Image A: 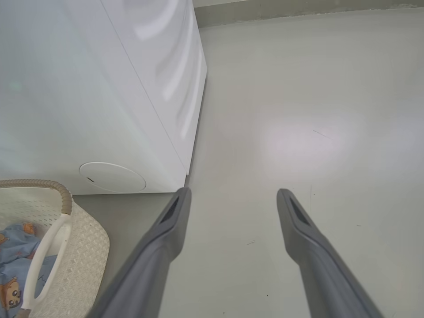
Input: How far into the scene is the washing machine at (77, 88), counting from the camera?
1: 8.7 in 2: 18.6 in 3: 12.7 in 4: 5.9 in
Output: 1: 8.7 in
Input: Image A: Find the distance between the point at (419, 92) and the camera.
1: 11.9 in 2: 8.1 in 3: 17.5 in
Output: 3: 17.5 in
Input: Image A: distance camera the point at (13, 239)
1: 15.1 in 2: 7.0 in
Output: 1: 15.1 in
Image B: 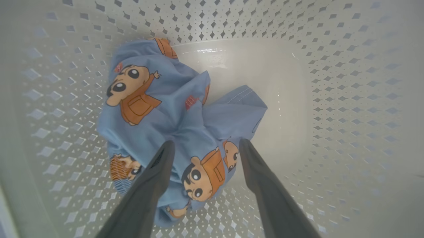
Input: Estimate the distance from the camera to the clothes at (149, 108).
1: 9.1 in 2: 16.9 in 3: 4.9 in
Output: 3: 4.9 in
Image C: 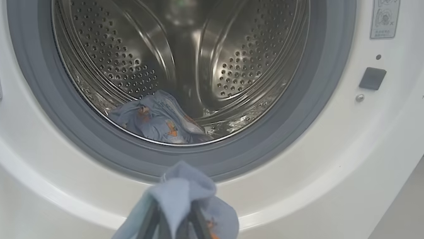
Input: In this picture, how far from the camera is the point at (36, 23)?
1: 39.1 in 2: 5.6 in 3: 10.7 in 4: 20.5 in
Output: 3: 10.7 in
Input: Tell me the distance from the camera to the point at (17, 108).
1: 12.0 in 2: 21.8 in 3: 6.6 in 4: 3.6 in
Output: 1: 12.0 in
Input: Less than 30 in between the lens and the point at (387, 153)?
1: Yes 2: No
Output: 1: Yes
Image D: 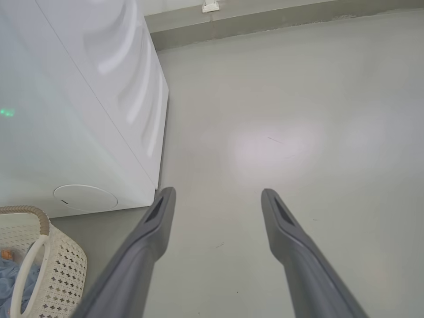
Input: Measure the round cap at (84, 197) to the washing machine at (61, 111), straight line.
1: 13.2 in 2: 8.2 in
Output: 2: 8.2 in
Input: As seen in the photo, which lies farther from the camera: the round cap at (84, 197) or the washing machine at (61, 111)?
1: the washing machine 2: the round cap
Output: 2: the round cap
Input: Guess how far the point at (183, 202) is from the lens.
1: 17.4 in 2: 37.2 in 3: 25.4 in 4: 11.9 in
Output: 1: 17.4 in
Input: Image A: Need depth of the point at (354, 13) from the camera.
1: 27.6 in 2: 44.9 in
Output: 1: 27.6 in
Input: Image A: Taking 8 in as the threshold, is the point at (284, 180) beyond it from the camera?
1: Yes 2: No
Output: 1: Yes
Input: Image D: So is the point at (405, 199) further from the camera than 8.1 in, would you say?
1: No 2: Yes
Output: 2: Yes
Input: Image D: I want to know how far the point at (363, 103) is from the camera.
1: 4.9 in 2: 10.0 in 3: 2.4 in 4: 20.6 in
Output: 4: 20.6 in
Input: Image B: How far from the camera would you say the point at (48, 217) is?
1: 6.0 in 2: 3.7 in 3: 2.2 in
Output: 2: 3.7 in
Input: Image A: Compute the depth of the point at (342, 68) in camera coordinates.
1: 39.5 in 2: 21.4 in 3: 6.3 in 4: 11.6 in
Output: 2: 21.4 in
